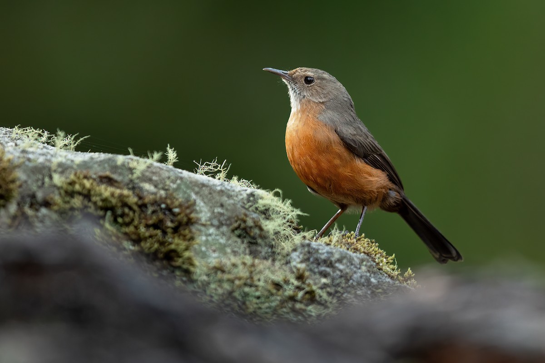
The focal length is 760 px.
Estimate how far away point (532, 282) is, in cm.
18.0
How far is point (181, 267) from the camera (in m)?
0.21
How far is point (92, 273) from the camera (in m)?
0.18
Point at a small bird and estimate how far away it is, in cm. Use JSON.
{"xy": [346, 157], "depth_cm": 35.8}
